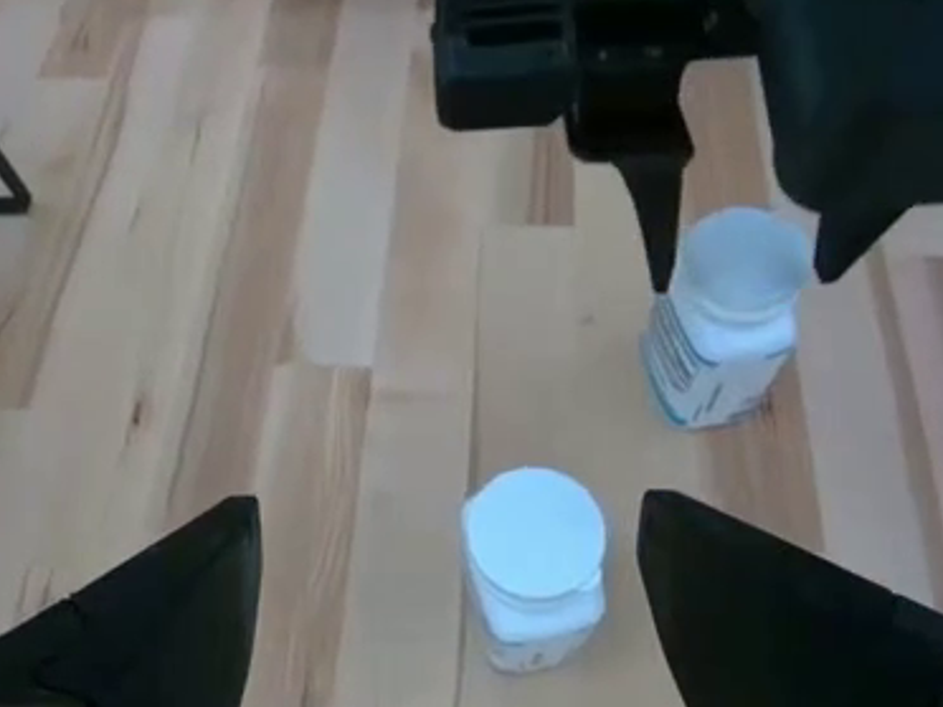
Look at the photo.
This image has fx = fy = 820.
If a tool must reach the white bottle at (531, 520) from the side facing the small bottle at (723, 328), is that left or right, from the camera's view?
right
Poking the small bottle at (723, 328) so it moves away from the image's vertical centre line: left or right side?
left
